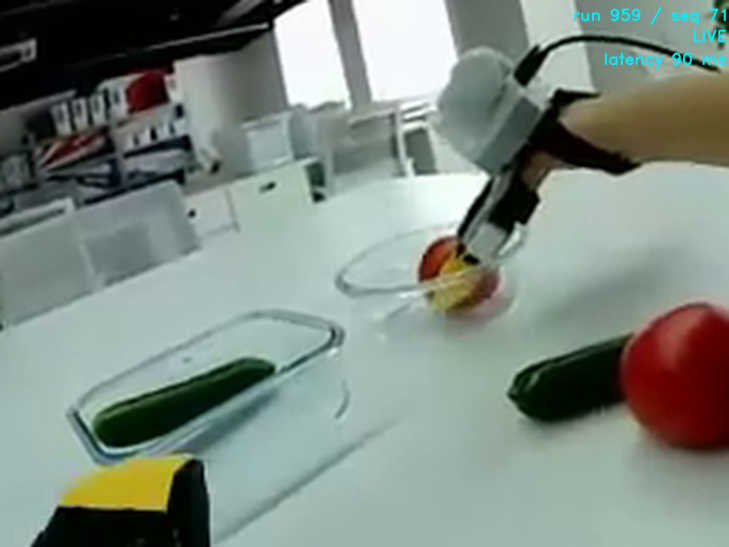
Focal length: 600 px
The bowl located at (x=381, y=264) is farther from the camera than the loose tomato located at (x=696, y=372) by 332 millimetres.
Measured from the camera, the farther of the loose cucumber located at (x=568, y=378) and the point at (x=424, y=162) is the point at (x=424, y=162).
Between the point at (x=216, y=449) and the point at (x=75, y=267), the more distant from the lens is the point at (x=75, y=267).
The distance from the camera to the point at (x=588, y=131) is 396 millimetres.
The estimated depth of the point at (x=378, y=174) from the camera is 3014 millimetres.
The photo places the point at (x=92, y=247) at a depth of 1147 millimetres.
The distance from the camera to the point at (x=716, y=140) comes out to 341 millimetres.
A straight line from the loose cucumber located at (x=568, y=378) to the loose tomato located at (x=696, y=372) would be 92 millimetres long.
